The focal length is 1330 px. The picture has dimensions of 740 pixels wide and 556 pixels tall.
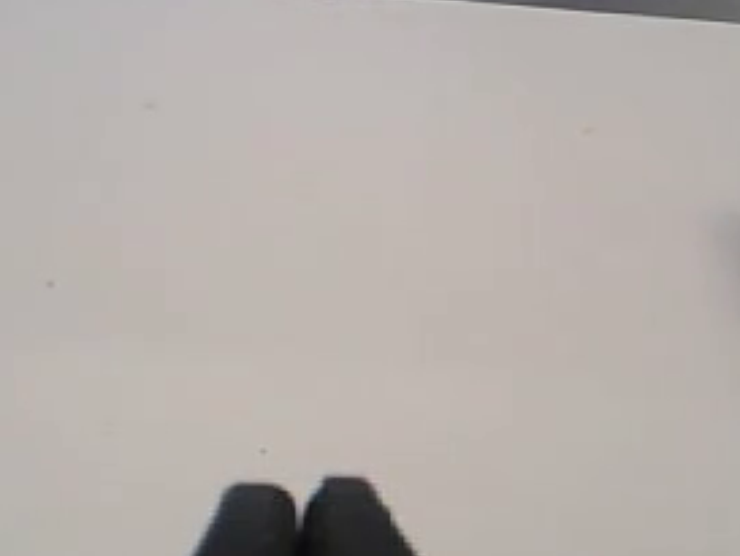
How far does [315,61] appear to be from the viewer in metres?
0.618

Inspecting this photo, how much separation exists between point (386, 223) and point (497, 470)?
0.138 m

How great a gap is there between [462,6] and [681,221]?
0.211 meters

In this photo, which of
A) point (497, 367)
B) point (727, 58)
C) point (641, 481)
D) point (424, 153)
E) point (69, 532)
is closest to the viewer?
point (69, 532)

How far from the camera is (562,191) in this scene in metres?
0.534

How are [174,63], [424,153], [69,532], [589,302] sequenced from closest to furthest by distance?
[69,532] < [589,302] < [424,153] < [174,63]

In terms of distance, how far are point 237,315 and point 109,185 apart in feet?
0.317

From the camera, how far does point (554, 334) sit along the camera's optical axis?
453 mm

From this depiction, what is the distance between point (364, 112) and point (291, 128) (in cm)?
3.6

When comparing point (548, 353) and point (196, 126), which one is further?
point (196, 126)

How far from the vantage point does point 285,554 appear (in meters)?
0.100

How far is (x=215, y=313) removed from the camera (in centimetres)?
44.7

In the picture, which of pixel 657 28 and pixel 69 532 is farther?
pixel 657 28

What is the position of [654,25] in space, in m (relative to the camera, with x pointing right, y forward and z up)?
(0.142, 0.682, 0.127)

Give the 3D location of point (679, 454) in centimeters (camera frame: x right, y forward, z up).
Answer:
(9.2, 40.8, -5.3)

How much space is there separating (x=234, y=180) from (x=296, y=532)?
422 mm

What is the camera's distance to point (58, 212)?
489mm

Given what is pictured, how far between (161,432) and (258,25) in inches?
11.89

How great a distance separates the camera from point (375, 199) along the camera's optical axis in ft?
1.699

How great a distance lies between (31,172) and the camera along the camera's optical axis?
51.2cm

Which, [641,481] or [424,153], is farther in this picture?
[424,153]

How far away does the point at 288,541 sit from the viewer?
103 mm

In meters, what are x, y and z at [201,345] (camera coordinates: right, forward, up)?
(-0.055, 0.431, -0.022)
